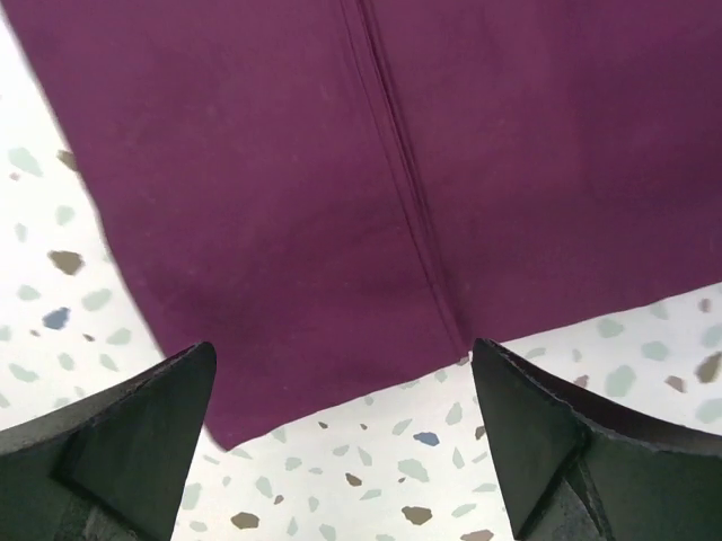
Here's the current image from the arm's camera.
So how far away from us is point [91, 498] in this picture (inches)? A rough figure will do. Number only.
3

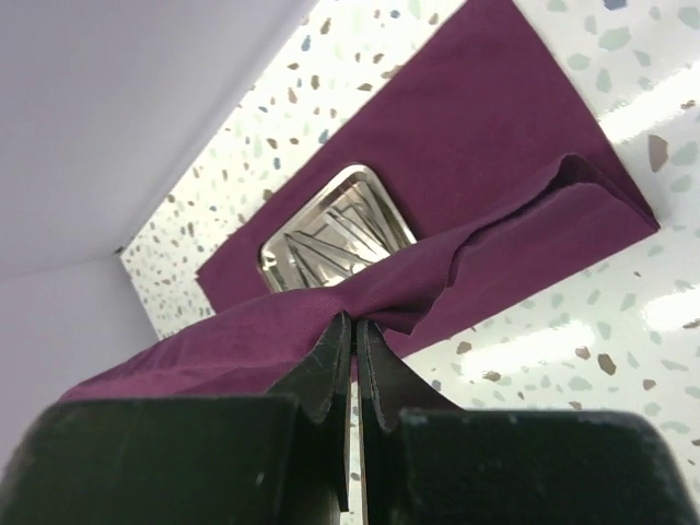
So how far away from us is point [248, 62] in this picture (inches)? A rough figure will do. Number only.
20

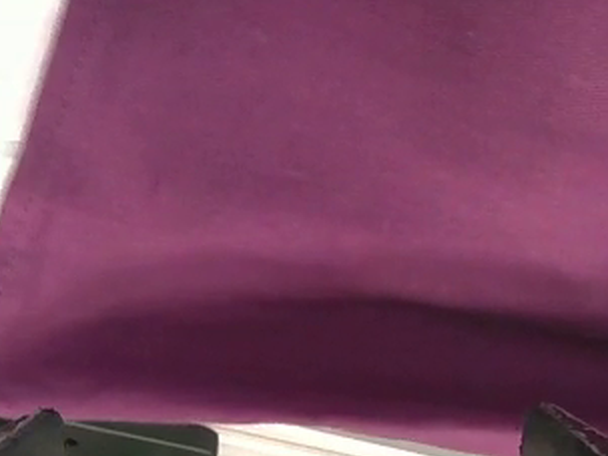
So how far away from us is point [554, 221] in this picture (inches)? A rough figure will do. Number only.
7

